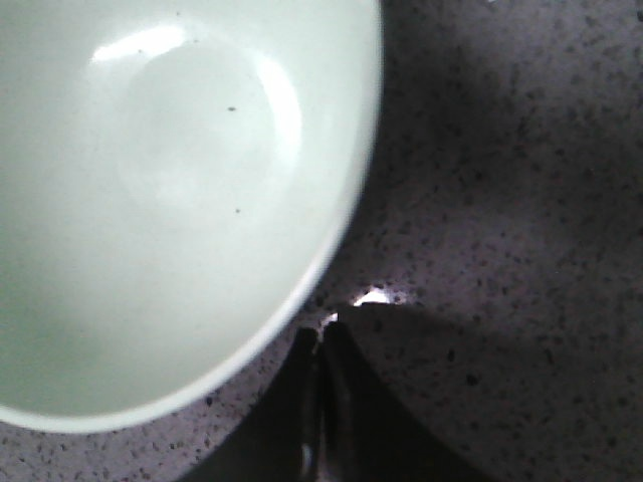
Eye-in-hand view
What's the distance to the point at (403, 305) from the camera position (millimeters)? about 132 mm
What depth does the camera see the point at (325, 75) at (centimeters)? about 12.1 cm
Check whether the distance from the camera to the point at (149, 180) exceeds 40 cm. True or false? false
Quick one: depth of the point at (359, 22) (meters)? about 0.081 m
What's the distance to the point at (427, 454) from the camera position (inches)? about 2.6 in
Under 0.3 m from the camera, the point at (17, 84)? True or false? true
